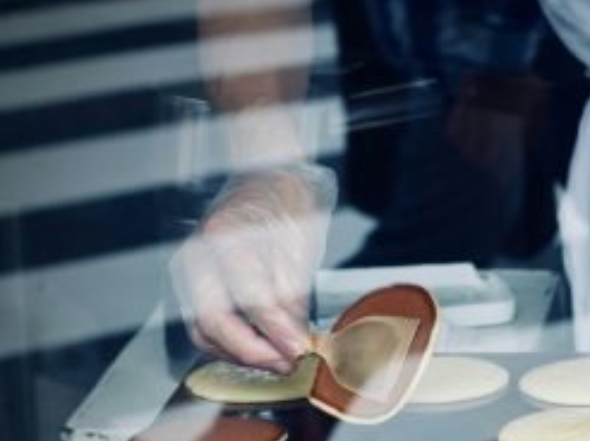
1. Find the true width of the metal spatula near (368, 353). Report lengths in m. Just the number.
0.05
